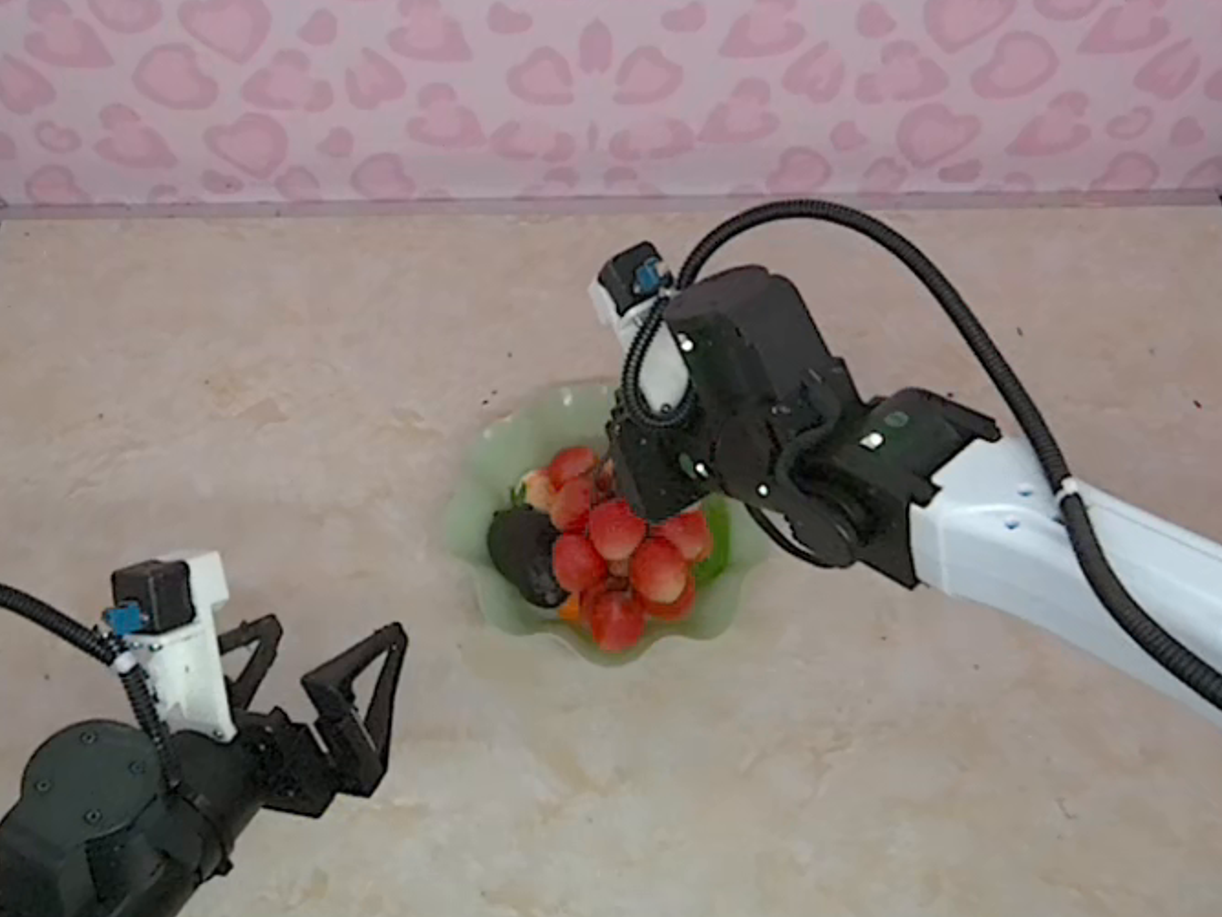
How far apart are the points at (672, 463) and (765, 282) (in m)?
0.14
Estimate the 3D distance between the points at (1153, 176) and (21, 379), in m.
1.02
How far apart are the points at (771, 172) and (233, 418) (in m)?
0.53
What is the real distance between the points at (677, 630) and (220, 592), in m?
0.34
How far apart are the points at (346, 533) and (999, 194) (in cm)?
68.1
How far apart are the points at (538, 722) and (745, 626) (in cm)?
16.6
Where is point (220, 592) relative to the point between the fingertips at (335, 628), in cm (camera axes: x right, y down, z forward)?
-4.5, -3.7, -8.7
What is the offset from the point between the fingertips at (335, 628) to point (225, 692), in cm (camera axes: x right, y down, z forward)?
-3.9, 0.9, -10.0
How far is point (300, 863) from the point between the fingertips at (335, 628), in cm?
20.6
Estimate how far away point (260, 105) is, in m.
1.18
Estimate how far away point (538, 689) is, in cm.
93.9
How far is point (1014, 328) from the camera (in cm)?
114.9
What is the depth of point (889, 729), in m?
0.92
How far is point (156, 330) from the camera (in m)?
1.16
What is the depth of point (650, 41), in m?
1.14
